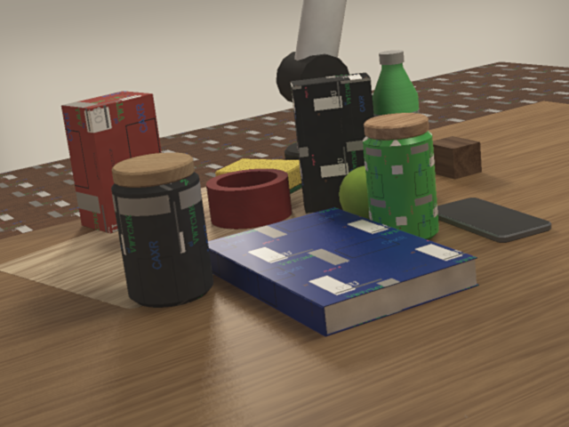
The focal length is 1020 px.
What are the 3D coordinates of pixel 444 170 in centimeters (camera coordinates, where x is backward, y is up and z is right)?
(-134.3, 5.7, 21.0)

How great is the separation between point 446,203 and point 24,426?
622 mm

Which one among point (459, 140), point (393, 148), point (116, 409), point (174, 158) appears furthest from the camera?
point (459, 140)

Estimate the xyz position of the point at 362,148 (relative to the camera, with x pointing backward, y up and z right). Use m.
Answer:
(-1.221, 0.078, 0.093)

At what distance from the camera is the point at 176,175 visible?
0.964 metres

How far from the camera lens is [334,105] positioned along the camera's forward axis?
1205 millimetres

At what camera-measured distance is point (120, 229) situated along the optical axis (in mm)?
987

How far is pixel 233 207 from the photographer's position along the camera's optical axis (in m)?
1.212

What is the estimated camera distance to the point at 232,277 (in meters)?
1.031

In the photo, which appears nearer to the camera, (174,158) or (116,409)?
(116,409)

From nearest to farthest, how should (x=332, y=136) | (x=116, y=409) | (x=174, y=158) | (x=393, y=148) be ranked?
1. (x=116, y=409)
2. (x=174, y=158)
3. (x=393, y=148)
4. (x=332, y=136)

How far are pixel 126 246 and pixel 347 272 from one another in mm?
215

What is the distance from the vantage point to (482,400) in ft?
2.438

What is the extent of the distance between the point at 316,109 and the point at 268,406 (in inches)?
20.25

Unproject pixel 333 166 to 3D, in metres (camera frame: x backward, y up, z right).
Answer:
(-1.226, 0.056, 0.059)

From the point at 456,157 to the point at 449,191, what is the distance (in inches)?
2.65

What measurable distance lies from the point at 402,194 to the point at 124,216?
0.295 meters

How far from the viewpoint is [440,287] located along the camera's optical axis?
939mm

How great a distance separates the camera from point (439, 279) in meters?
0.937

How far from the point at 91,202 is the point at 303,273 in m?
0.413

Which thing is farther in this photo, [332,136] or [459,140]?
[459,140]

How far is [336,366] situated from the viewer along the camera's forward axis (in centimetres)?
82.6

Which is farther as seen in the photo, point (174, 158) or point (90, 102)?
point (90, 102)
